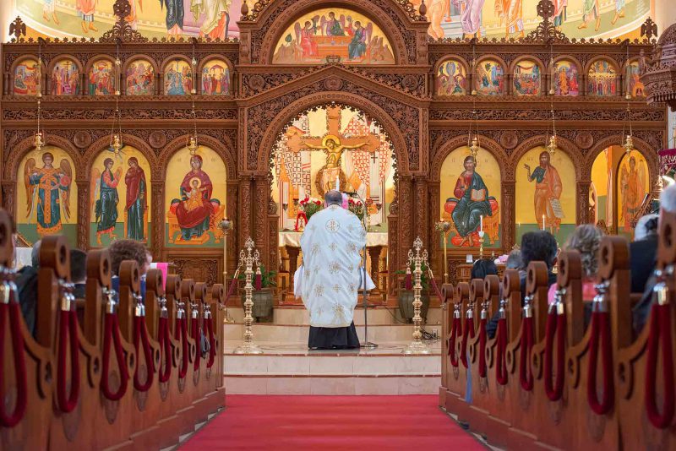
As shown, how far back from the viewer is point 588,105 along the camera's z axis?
19141mm

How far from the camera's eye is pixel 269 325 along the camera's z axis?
1645 centimetres

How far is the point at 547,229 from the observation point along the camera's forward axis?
1936 cm

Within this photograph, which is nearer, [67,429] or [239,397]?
[67,429]

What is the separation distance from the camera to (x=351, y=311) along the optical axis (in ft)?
45.8

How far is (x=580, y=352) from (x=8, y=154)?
1572 centimetres

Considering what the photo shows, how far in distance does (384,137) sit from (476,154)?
1.76 m

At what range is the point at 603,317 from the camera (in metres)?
4.67

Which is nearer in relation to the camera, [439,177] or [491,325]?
[491,325]

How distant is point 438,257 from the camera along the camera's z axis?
18922 millimetres

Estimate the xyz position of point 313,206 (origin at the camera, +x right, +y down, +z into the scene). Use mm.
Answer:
(-412, -325, 17625)

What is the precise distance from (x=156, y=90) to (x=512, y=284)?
1356 cm

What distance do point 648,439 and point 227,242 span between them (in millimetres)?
15090

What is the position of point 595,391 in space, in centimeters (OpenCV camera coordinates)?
(120, 78, 482)

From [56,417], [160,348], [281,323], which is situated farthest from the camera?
[281,323]

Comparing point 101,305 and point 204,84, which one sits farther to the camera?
point 204,84

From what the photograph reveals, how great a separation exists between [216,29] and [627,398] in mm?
20094

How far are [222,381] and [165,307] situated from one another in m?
3.75

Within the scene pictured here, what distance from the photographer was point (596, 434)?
4.91 metres

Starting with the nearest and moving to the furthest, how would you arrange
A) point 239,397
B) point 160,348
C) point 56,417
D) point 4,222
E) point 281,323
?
point 4,222 < point 56,417 < point 160,348 < point 239,397 < point 281,323

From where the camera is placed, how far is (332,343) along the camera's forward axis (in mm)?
13859

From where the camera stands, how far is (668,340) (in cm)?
393

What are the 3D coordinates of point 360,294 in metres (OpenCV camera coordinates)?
(0.43, 1.32, 19.81)
